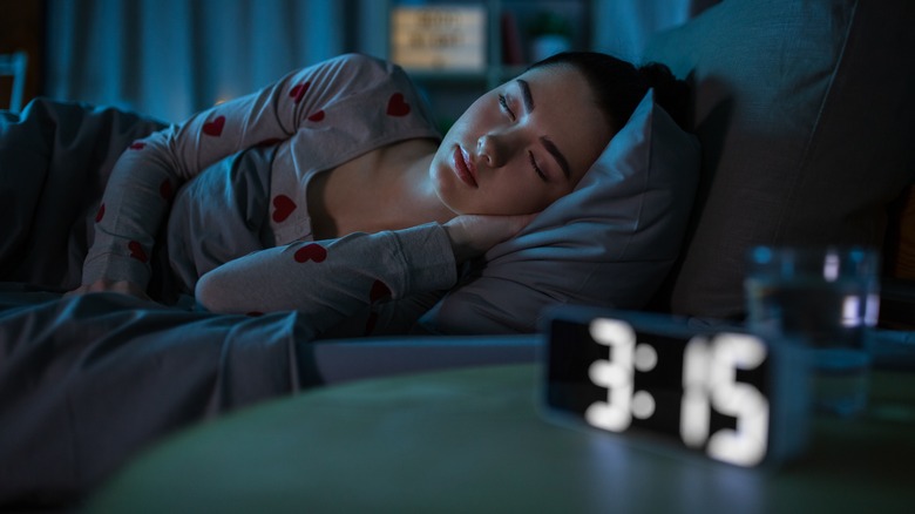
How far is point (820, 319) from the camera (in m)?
0.506
